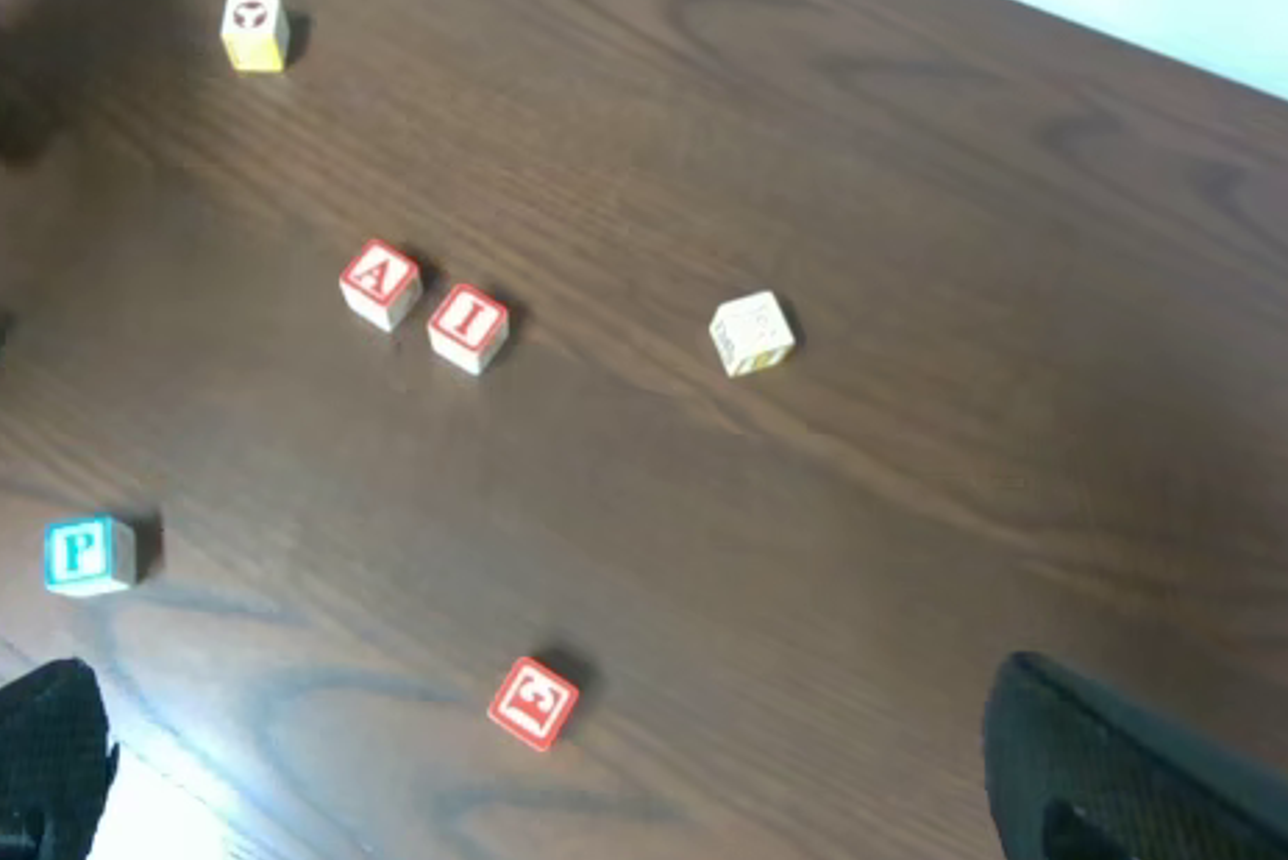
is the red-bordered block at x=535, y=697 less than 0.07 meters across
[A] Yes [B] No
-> A
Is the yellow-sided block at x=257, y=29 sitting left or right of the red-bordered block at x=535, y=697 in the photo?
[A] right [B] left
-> B
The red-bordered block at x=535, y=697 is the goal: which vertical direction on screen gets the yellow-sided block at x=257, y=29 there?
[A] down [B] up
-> A
